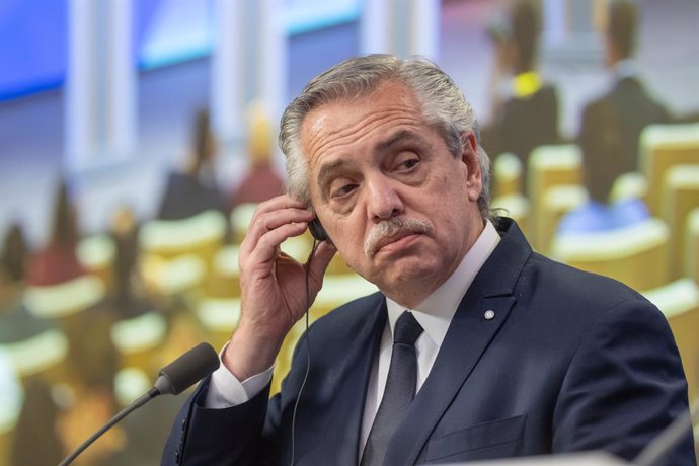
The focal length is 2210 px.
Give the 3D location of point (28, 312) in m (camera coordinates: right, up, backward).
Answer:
(-1.20, -0.30, -8.25)

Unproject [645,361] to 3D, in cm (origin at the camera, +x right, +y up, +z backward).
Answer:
(50, -22, -372)

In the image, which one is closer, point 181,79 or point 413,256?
point 413,256

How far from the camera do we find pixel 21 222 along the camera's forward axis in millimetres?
8305

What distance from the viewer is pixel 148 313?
8.11 metres

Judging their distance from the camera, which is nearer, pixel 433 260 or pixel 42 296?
pixel 433 260

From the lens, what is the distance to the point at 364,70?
4.36m

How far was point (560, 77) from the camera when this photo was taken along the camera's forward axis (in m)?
7.24

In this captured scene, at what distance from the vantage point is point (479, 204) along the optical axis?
14.8 feet

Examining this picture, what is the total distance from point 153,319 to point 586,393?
4554 mm

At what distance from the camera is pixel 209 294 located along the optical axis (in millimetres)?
7988

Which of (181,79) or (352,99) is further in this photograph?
(181,79)

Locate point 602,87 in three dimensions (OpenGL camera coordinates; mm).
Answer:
(815, 469, -7129)

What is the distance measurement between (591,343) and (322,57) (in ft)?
13.7

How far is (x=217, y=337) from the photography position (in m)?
7.86

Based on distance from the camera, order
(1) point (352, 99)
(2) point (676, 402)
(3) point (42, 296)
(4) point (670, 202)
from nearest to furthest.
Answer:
(2) point (676, 402) → (1) point (352, 99) → (4) point (670, 202) → (3) point (42, 296)

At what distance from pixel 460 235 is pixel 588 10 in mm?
3140

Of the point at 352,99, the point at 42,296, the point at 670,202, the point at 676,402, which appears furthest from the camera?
the point at 42,296

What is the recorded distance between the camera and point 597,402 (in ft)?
11.9

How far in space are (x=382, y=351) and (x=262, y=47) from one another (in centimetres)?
357

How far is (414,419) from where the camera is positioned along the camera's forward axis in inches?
158

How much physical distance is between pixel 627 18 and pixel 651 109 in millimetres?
314

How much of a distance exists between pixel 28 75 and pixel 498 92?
2.03 metres
